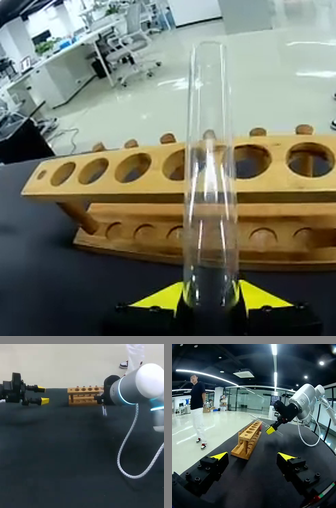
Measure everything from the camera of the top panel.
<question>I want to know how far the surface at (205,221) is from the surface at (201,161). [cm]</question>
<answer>about 2.1 cm</answer>
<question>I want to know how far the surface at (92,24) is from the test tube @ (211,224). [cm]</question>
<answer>about 452.4 cm</answer>
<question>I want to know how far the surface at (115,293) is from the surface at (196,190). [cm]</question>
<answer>about 13.6 cm</answer>
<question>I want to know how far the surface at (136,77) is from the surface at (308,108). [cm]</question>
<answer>about 215.3 cm</answer>
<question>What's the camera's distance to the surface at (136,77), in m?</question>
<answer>about 3.006 m</answer>
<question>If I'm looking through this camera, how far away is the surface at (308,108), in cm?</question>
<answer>about 147.3 cm</answer>
